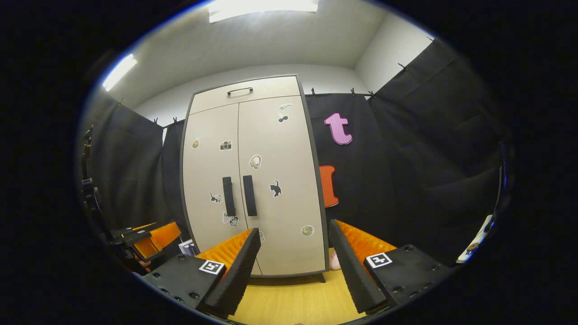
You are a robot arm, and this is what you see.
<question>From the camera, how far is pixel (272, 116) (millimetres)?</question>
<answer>535mm</answer>
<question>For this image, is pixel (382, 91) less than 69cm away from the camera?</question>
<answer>No</answer>
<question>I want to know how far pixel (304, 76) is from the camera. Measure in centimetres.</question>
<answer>172.8cm</answer>
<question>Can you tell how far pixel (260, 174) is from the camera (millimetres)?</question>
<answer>497mm</answer>
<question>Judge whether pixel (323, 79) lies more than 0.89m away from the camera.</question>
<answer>Yes</answer>
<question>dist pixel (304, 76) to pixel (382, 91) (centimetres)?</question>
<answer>124.7cm</answer>
